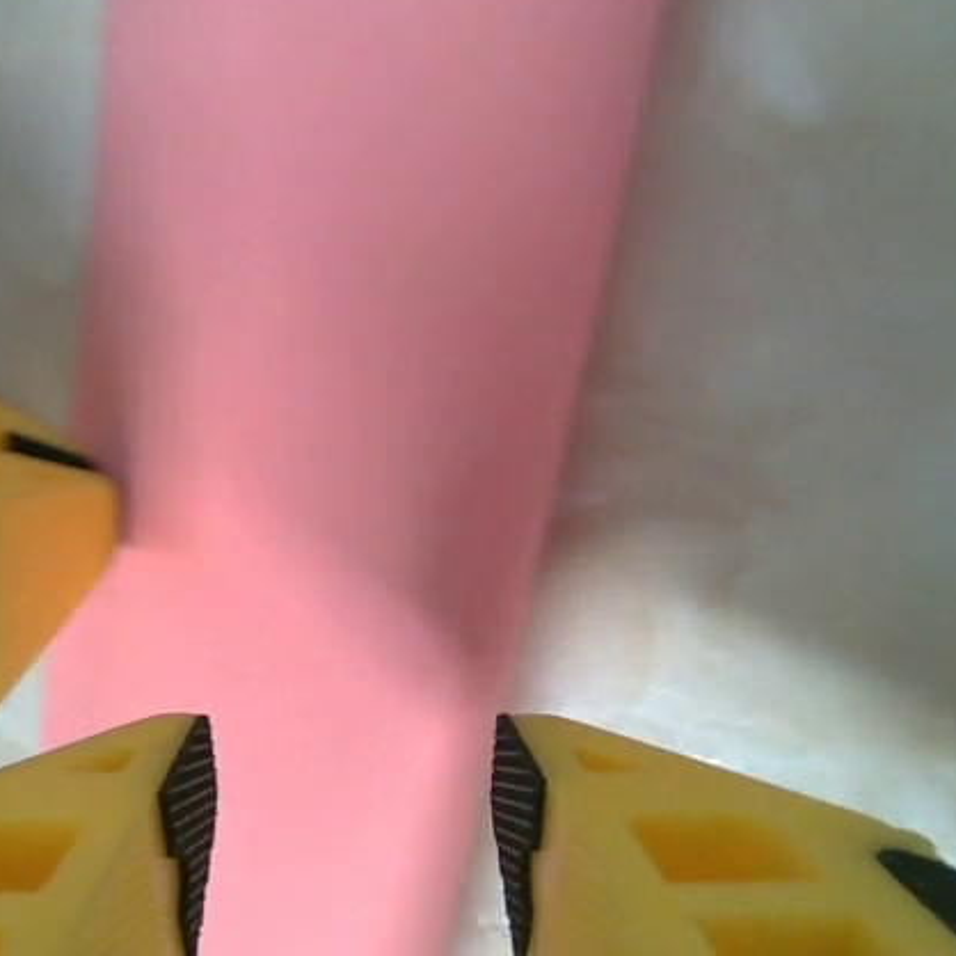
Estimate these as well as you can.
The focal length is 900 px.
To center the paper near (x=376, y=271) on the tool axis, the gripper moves 3mm right and 35mm up.
